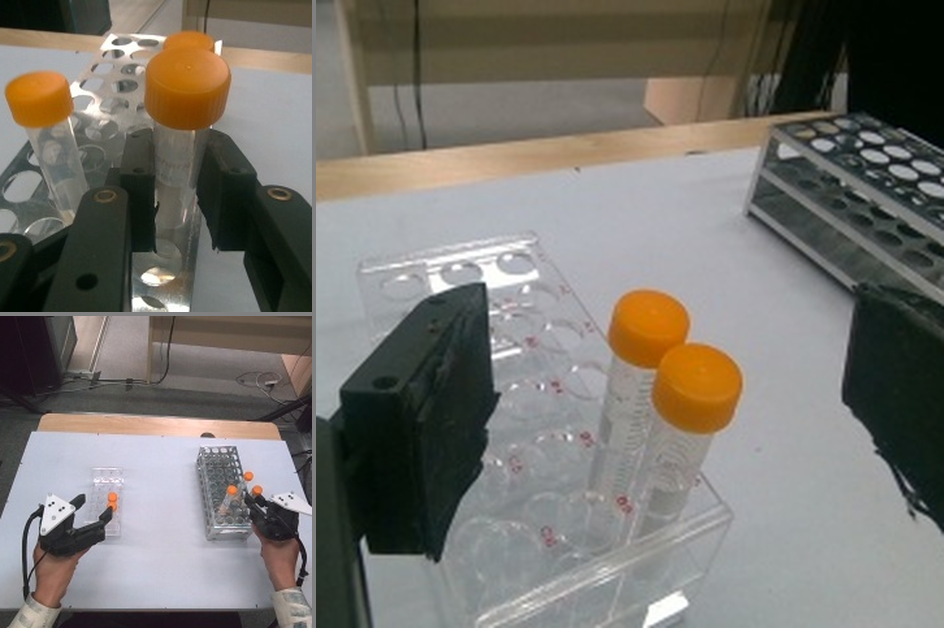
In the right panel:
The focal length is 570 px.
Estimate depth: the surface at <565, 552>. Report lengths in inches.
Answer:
6.0
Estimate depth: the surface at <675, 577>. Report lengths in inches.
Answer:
7.0
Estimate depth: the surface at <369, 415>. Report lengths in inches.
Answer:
2.7
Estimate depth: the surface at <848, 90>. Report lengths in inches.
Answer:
58.4
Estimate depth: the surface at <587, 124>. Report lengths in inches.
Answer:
86.1
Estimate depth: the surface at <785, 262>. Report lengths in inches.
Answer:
15.8
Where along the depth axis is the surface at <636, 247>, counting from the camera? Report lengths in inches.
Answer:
15.4
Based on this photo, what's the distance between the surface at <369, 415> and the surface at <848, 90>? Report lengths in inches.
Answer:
64.8
